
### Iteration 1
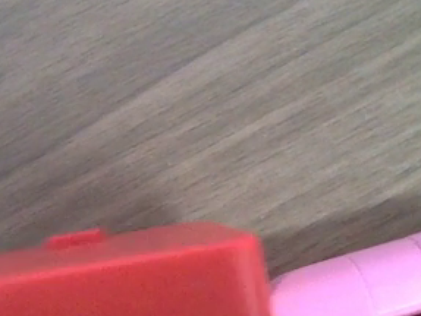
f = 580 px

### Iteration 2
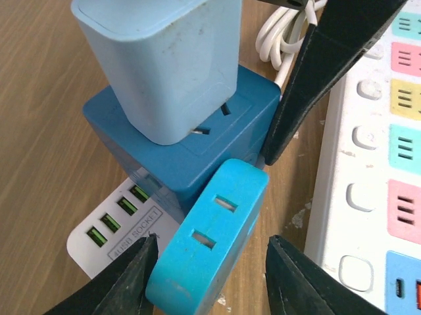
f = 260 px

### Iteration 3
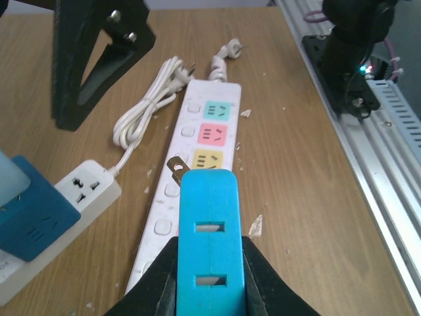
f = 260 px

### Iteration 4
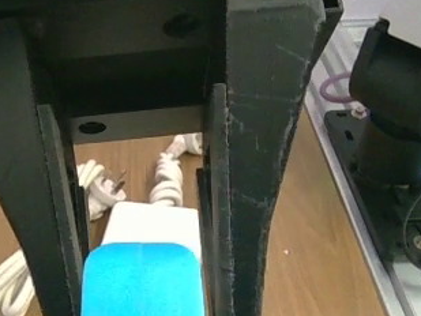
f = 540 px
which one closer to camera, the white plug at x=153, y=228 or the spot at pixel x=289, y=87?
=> The spot at pixel x=289, y=87
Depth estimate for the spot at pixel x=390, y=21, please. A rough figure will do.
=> 43 cm
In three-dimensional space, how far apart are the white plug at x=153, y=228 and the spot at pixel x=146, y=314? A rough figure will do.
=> 36 cm
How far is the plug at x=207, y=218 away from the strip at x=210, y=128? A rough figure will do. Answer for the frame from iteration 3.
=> 27 cm
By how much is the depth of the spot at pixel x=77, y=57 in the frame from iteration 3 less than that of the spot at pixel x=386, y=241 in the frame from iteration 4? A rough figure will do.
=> 33 cm
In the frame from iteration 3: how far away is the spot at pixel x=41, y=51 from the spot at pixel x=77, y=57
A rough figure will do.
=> 46 cm
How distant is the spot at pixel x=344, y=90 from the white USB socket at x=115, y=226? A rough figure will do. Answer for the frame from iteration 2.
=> 18 cm
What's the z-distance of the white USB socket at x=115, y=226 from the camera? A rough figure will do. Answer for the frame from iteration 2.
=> 15 cm
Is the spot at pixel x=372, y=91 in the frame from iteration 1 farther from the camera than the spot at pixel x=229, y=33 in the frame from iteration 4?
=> Yes
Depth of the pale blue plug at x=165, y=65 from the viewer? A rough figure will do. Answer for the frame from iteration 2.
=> 6 cm
